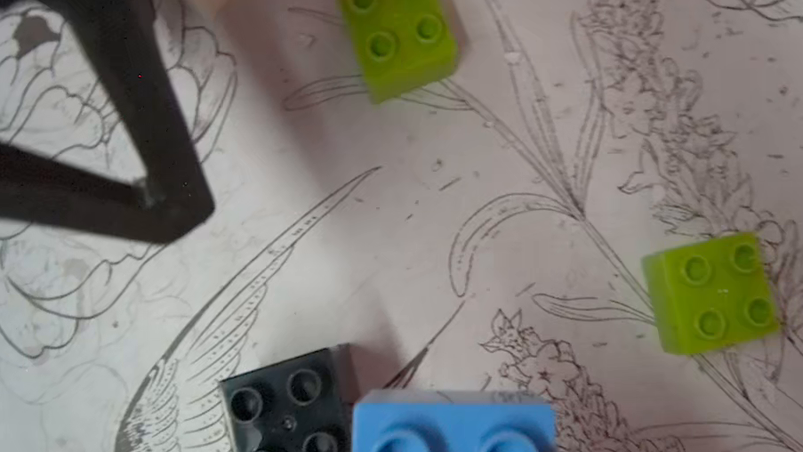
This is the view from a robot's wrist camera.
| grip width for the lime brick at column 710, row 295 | 1.4 inches |
